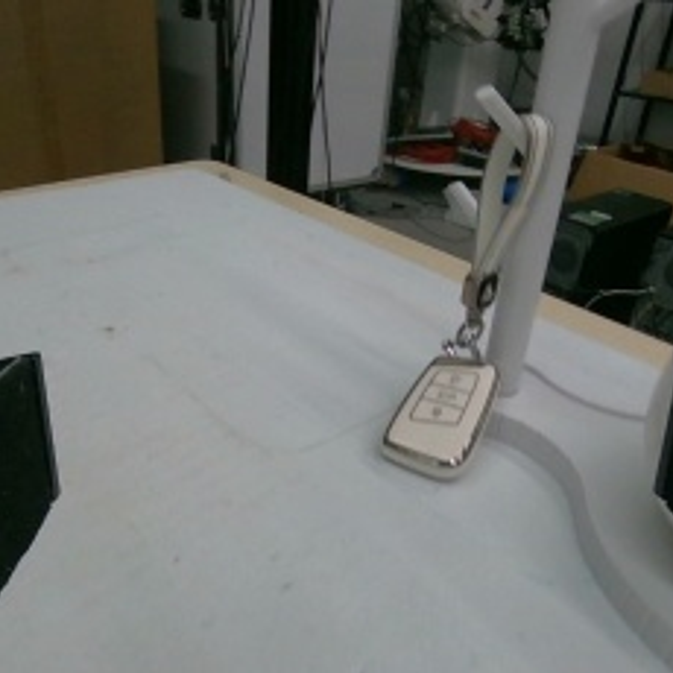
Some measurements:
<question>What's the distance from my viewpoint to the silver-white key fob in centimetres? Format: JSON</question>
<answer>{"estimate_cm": 30.2}</answer>
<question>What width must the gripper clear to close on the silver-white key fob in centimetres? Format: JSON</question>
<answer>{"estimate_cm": 3.9}</answer>
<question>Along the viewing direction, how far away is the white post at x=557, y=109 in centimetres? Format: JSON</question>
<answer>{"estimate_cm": 26.4}</answer>
